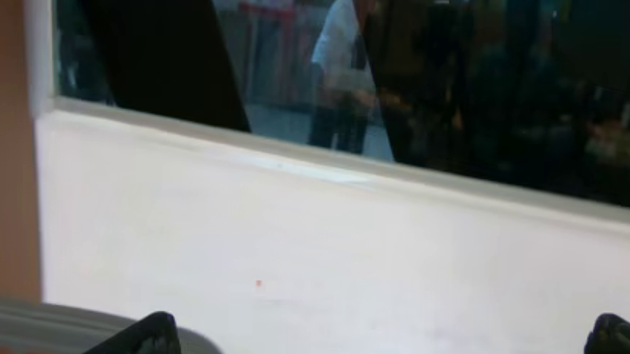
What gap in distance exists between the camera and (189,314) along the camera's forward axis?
80.9 centimetres

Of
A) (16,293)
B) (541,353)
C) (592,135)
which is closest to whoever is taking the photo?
(592,135)

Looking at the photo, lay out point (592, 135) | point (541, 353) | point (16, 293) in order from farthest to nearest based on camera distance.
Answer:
point (16, 293) > point (541, 353) > point (592, 135)

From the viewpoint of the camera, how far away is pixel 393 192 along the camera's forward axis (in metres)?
0.676

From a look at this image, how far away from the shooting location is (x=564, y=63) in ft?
1.973

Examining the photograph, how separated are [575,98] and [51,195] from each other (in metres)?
0.760

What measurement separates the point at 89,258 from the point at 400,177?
1.627 feet

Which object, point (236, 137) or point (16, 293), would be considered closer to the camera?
point (236, 137)

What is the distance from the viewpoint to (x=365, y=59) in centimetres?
65.1

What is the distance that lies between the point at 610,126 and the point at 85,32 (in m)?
0.724

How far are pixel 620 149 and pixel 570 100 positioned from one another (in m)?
0.098

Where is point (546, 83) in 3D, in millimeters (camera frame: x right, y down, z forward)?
(302, -122, 614)

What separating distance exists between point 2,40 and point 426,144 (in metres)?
0.558

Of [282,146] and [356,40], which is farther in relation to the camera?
[282,146]

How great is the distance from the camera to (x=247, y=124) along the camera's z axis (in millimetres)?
715

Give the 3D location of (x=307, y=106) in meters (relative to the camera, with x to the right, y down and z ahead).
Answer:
(-0.008, -0.097, 0.689)

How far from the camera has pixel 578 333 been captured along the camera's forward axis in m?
0.680

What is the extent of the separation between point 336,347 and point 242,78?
0.424 m

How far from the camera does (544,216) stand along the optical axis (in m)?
0.641

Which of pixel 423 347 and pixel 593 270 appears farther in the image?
pixel 423 347

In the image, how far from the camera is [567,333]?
0.683m

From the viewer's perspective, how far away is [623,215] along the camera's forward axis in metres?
0.636

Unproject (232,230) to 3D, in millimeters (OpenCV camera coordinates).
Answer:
(-117, 77, 746)
